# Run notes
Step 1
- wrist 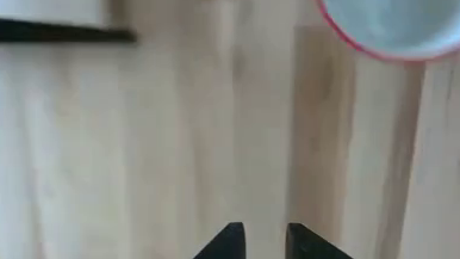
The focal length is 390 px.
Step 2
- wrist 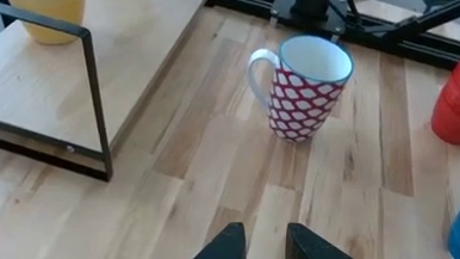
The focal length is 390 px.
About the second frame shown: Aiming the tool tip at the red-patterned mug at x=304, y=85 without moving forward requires 6.2 cm right and 0.4 cm up.
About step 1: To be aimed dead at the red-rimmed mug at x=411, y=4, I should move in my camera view up.
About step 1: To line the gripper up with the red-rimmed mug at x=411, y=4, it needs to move 6.3 cm right.
